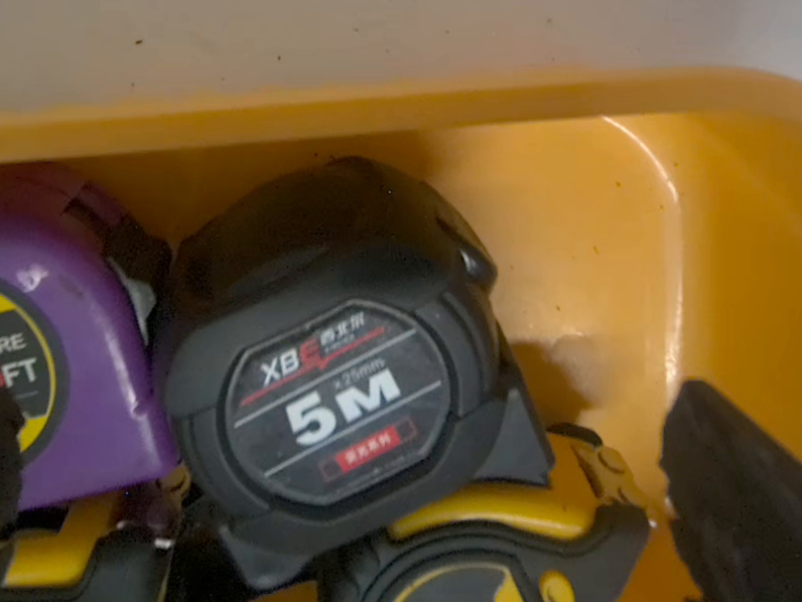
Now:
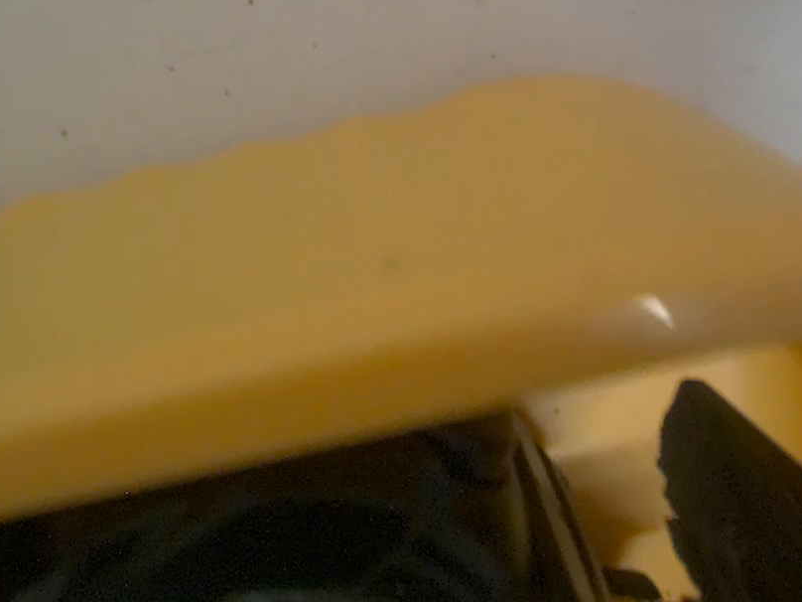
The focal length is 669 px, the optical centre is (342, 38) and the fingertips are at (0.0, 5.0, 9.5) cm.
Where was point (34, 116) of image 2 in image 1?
[261, 43]
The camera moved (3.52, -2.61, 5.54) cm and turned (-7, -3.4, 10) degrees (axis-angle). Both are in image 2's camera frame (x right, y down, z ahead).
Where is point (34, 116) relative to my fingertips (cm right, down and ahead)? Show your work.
Match in image 1: (261, 43)
Lens distortion: small
Without the rotation = (261, 43) rotated by (7, 3.4, -10) degrees = (296, -28)
Disparity in x = 296 - 34 = 262 px
Pixels from centre = 296 - 342 = -46 px
Depth = (focal length * move right - pixels from centre * move ahead) / disparity = (669 * 3.52 - (-46) * 5.54) / 262 = (2354.88 - (-254.84)) / 262 = 2609.72 / 262 = 10.0 cm
Right of the camera = (x - centre x) * depth / focal length = (34 - 342) * 10.0 / 669 = -4.6 cm
Down from the camera = (y - centre y) * depth / focal length = (116 - 38) * 10.0 / 669 = 1.2 cm
From the fingertips = (right, down, depth) - fingertips = (-4.6, 1.2, 10.0) - (0.0, 5.0, 9.5) = (-4.6, -3.8, 0.5) cm
Between the fingers? no
